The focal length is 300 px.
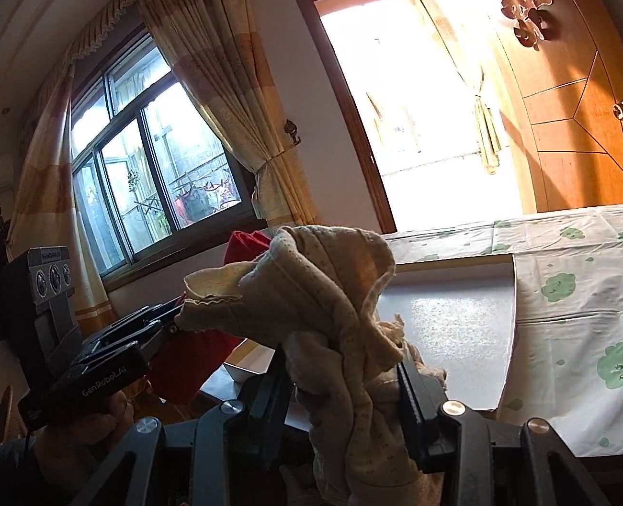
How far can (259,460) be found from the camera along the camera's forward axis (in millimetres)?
60

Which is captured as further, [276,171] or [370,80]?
[370,80]

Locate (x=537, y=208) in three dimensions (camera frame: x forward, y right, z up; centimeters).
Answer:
(100.5, 98.5, 22.1)

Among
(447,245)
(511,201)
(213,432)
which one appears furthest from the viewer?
(511,201)

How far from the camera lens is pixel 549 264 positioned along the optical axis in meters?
0.28

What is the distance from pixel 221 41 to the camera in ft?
3.41

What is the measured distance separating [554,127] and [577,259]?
80.4cm

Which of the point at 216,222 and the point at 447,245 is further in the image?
the point at 216,222

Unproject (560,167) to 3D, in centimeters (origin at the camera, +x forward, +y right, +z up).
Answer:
(73.4, 87.4, 33.6)

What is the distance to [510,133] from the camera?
1084 mm

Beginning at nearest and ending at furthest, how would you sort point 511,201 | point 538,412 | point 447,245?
point 538,412
point 447,245
point 511,201

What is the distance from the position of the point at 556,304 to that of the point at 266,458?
0.947 feet

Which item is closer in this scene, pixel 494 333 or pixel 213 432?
pixel 213 432

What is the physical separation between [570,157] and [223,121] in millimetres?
1330

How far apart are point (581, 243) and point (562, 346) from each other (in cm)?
22.9

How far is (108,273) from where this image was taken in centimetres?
179.0

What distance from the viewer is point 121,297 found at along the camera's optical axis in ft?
5.56

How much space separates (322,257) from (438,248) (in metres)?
0.43

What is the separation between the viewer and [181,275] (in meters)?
1.51

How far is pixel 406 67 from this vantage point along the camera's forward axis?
7.073 feet

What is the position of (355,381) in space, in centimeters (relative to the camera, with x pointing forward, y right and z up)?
(8.3, 1.3, -3.9)

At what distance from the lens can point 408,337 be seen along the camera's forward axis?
10.52 inches

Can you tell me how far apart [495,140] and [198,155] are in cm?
222.5
